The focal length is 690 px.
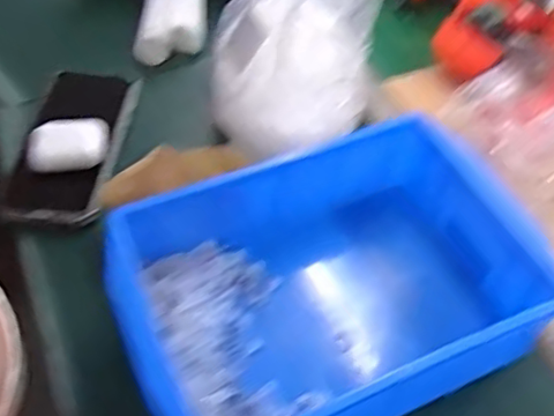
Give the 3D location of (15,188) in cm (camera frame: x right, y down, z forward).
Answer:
(-18.9, -1.5, 50.8)

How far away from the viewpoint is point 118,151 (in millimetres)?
554

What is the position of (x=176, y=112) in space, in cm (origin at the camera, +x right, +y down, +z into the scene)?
(-8.5, -8.0, 57.9)

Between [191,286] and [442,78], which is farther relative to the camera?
[442,78]

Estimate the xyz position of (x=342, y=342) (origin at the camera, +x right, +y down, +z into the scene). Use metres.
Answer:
(0.043, 0.088, 0.462)

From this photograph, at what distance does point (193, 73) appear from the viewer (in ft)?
2.035

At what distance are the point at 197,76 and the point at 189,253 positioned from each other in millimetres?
202

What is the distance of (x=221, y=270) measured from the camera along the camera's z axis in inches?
19.06

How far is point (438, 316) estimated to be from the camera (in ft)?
1.571

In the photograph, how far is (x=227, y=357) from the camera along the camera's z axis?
44.5 centimetres

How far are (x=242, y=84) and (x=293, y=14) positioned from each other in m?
0.067

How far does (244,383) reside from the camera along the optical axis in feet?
1.426

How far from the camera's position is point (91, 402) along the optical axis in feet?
1.709

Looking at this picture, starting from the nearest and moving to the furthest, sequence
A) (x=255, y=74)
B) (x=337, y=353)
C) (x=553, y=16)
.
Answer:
(x=337, y=353) → (x=255, y=74) → (x=553, y=16)

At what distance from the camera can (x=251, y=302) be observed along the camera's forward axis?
1.554 ft

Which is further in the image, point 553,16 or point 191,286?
point 553,16

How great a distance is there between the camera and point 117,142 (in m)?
0.555

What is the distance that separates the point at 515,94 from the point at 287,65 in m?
0.177

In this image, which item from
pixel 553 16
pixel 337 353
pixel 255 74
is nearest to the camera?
pixel 337 353

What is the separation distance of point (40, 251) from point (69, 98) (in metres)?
0.151

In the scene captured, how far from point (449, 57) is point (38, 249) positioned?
40.3cm

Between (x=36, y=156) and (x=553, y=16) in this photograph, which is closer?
(x=36, y=156)

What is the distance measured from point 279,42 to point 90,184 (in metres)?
0.180
